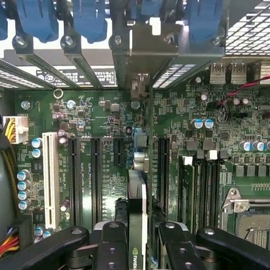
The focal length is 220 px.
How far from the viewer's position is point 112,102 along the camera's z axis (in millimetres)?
201

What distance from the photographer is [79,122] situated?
0.201m

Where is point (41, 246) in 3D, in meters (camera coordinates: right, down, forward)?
(-0.038, 0.045, 0.087)

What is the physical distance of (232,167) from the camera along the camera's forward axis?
21.0 centimetres

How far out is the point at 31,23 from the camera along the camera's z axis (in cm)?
7.7

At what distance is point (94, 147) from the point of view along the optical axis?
0.201 metres

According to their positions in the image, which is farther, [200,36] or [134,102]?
[134,102]

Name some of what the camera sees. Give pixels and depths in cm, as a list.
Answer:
- processor socket (262,224): 21.5 cm
- motherboard (97,113): 20.1 cm
- gpu (137,196): 12.2 cm

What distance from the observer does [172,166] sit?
207 mm

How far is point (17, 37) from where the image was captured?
87mm

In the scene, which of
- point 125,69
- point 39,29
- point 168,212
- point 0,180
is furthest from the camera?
point 168,212

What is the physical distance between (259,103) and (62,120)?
18.1 cm

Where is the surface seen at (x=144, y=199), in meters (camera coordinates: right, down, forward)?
(0.005, 0.036, 0.124)

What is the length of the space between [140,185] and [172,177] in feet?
0.263

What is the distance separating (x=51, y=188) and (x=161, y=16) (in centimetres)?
16.6

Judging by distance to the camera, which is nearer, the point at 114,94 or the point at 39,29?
the point at 39,29

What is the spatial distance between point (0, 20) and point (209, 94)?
0.560 feet

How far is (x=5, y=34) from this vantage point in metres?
0.085
